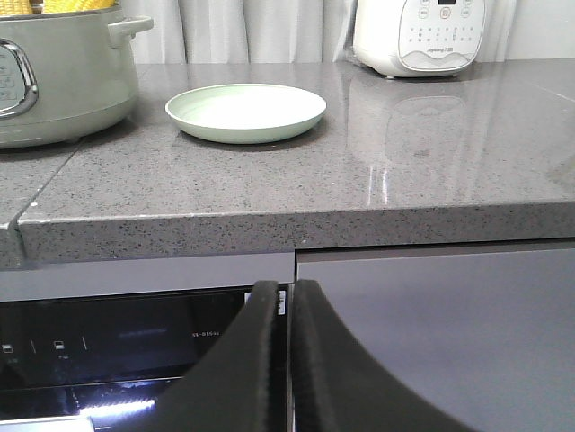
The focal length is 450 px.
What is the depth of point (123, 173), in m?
0.439
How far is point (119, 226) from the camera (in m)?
0.367
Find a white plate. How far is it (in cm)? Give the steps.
Pixel: (230, 112)
Opposite edges: (168, 113), (322, 113)
Size in pixels = 322 - 168 = 154 px
Real size ≈ 18.5 cm
Depth = focal length * real size / size in pixels = 450 * 18.5 / 154 = 54.1 cm
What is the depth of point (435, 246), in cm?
42.2
